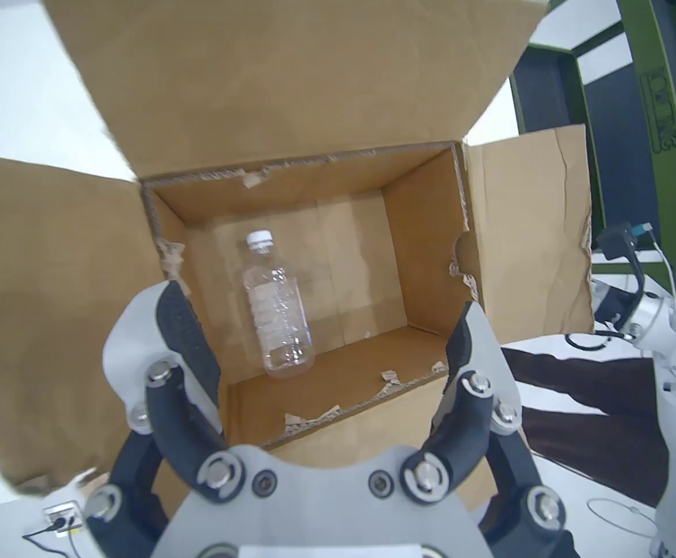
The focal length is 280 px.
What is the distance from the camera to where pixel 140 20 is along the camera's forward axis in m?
0.112

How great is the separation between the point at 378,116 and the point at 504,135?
17.53 inches

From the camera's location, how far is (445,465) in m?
0.063

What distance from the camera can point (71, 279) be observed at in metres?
0.133

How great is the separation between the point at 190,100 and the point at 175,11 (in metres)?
0.046

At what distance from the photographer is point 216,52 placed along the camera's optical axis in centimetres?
13.8

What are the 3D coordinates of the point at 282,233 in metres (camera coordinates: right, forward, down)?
(-0.078, 0.386, -0.064)

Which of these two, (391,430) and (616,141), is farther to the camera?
(616,141)

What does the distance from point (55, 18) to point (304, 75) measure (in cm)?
12.3

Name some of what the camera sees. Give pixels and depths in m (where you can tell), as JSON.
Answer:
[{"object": "cardboard box", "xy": [422, 232], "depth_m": 0.375}, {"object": "clear water bottle", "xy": [278, 313]}]

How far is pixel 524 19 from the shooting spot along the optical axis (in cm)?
19.4

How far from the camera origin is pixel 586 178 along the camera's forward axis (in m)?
0.290

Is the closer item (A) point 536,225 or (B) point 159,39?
(B) point 159,39

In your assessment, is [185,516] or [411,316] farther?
[411,316]

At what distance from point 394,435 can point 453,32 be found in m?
0.324

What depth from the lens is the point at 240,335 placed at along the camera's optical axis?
368mm

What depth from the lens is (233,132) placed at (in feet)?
0.612

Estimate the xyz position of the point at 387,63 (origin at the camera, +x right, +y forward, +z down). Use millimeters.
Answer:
(33, 183, -143)
